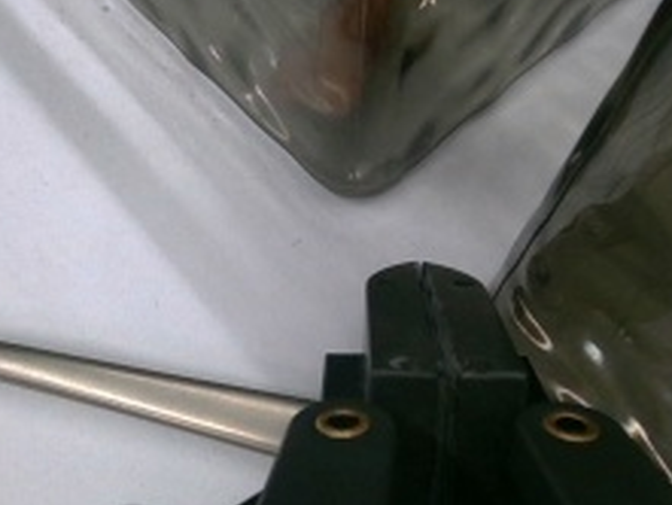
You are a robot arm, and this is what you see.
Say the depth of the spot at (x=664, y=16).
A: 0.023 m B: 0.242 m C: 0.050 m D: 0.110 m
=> C
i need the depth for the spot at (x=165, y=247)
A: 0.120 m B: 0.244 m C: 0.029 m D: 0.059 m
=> A
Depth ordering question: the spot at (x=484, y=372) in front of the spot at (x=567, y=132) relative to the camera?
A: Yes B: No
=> A
